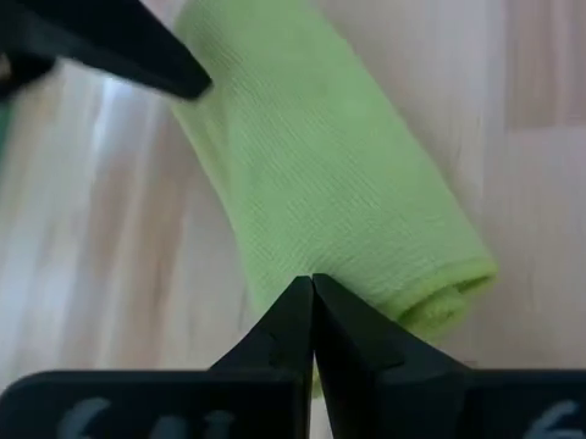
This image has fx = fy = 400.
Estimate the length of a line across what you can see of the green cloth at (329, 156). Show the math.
Actual size ~ 6.3 cm
Opposite edges: (230, 218), (397, 115)
Size in the image = sqrt((397 - 230)**2 + (218 - 115)**2) = 196 px
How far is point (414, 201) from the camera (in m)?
0.108
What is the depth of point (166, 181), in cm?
21.7
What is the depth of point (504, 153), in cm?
13.0
